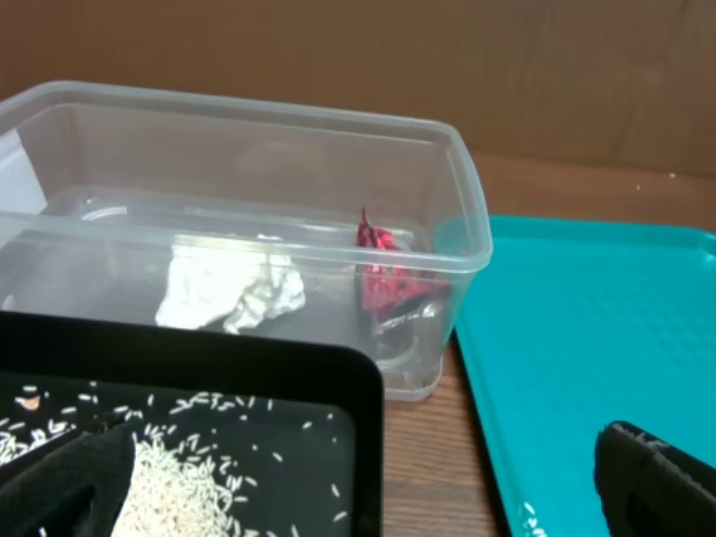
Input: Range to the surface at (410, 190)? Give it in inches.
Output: It's about 15.6in away.
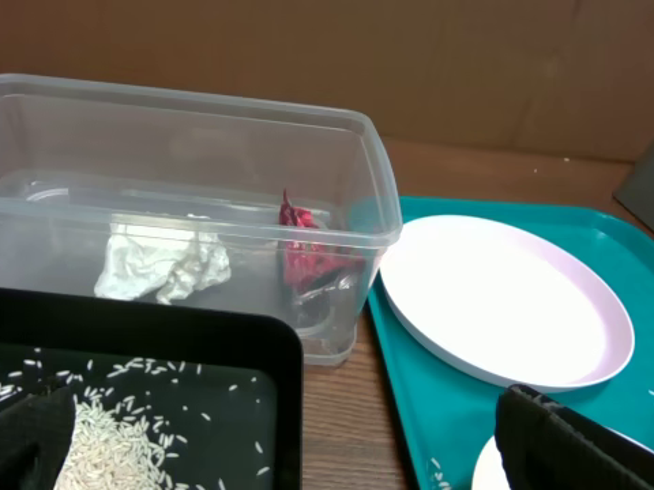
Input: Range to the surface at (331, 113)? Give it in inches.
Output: It's about 14.5in away.
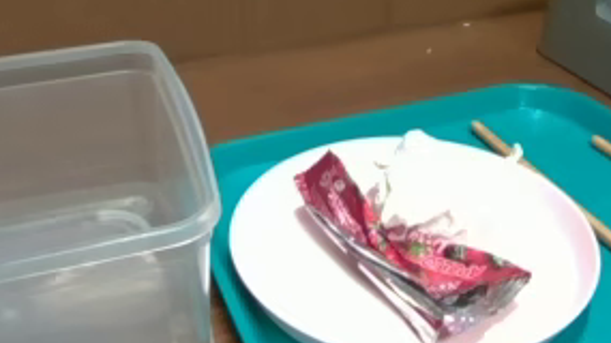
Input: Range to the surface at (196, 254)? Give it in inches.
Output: It's about 9.6in away.
